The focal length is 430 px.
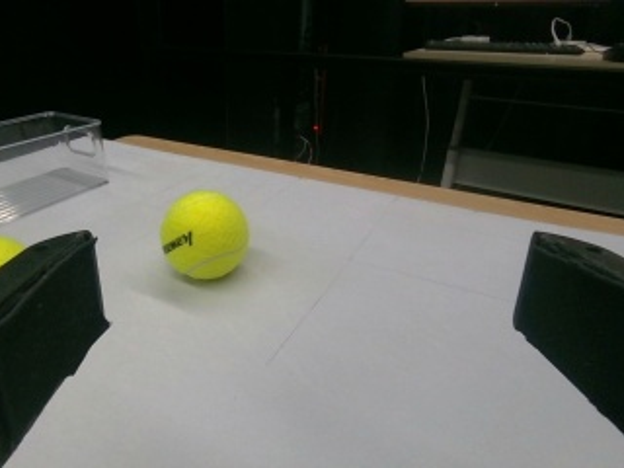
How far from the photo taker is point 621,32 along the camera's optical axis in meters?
1.472

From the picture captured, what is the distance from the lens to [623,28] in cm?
146.7

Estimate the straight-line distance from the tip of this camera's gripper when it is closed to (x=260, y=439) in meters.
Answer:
0.131

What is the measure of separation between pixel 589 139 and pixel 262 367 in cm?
167.2

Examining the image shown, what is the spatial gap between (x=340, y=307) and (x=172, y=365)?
118mm

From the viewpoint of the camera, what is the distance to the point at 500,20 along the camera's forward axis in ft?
4.996

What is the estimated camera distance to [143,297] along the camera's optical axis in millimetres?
295

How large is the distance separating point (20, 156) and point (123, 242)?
0.471ft

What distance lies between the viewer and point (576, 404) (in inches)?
9.29

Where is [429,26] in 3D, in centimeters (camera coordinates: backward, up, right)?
(-159.2, 76.1, 42.8)

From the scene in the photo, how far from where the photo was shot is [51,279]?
67 millimetres

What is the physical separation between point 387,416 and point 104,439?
0.140 m

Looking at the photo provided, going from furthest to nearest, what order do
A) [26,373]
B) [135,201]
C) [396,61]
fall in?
[396,61]
[135,201]
[26,373]

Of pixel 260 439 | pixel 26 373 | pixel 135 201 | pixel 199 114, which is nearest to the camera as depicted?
pixel 26 373

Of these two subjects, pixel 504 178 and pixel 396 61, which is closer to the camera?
pixel 396 61

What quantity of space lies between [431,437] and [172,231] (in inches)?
7.87

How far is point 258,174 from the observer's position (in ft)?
1.713

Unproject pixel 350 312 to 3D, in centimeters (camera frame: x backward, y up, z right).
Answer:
(-29.2, -5.4, 2.5)

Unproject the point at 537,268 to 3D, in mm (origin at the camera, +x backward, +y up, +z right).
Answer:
(-87, -7, 44)

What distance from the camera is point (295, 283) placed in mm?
320

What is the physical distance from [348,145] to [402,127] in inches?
10.16

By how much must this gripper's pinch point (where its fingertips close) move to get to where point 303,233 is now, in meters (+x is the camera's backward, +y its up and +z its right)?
(-0.279, 0.007, -0.007)

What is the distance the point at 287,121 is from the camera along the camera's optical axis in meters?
1.899

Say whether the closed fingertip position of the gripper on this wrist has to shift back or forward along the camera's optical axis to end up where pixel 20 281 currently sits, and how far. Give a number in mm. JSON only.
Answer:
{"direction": "back", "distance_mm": 51}

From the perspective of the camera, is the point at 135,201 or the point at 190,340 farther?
the point at 135,201

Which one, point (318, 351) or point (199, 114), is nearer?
point (318, 351)

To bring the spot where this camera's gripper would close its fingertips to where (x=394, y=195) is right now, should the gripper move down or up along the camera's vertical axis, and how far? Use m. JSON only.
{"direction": "up", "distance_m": 0.048}
